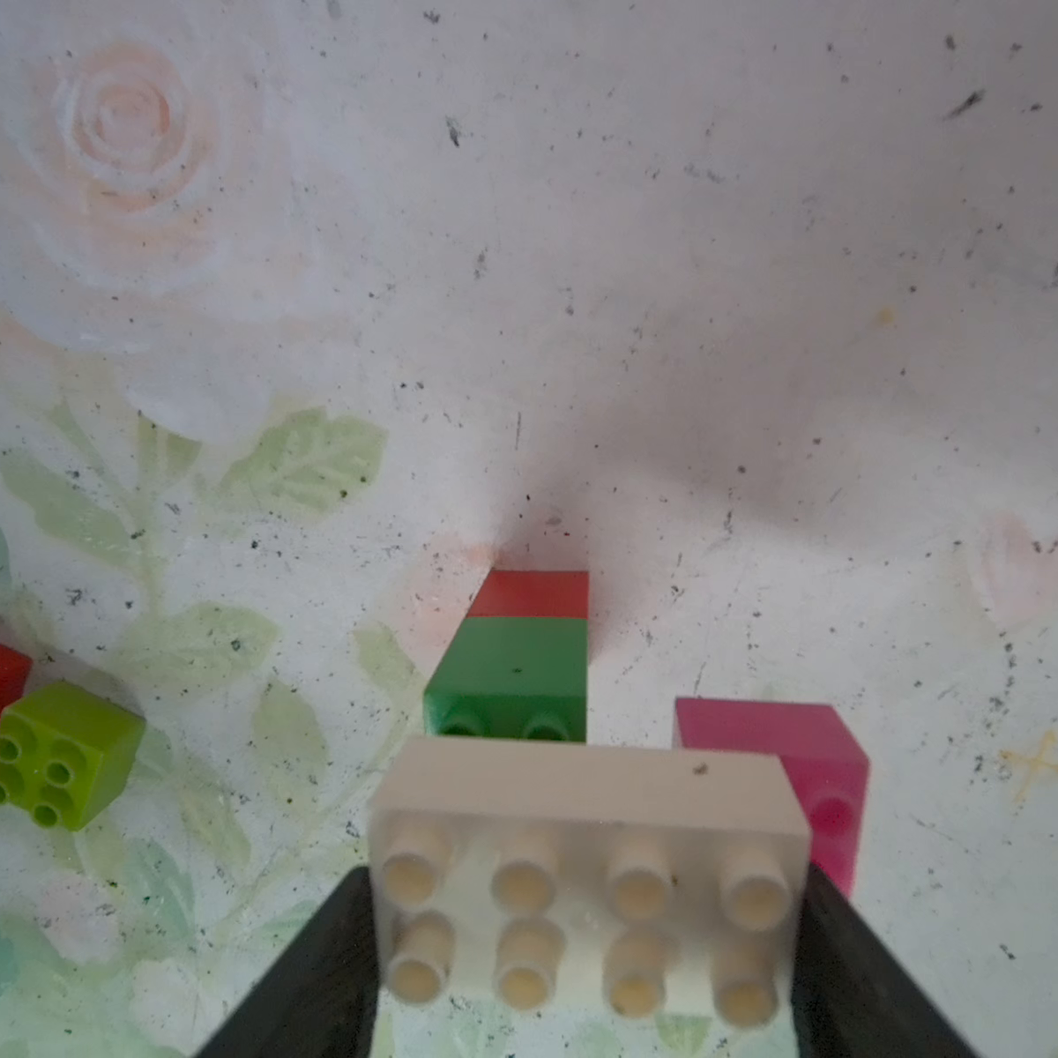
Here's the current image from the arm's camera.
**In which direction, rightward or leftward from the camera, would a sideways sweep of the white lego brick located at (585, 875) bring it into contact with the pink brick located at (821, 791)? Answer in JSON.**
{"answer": "rightward"}

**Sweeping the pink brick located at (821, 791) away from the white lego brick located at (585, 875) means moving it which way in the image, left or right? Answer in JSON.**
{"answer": "right"}

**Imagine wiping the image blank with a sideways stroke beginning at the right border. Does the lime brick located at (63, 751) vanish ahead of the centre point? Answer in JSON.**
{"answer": "no"}

